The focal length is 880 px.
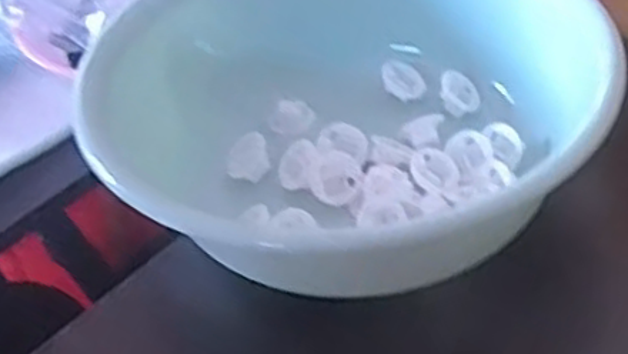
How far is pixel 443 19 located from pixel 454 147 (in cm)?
8.7

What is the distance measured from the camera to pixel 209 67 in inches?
23.51

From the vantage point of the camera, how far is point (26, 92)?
0.683 m

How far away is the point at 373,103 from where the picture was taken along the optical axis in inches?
25.32

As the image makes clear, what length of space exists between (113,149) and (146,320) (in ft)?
0.333

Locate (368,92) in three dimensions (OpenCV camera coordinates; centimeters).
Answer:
(4.1, -6.0, 63.9)

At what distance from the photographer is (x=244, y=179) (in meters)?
0.582

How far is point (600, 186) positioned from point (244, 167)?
228 millimetres

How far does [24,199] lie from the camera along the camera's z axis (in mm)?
611

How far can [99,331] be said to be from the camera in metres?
0.502

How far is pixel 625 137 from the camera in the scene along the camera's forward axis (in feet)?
1.861

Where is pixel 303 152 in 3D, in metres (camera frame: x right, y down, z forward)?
(-0.005, -0.015, 0.571)

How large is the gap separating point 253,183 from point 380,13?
13.8 cm

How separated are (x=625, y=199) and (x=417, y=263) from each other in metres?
0.151

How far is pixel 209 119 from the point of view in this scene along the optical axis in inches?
23.63

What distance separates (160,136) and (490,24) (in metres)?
0.219

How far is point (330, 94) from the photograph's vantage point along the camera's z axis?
2.076 feet

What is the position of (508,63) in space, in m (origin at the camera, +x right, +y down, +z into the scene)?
(0.127, -0.073, 0.571)
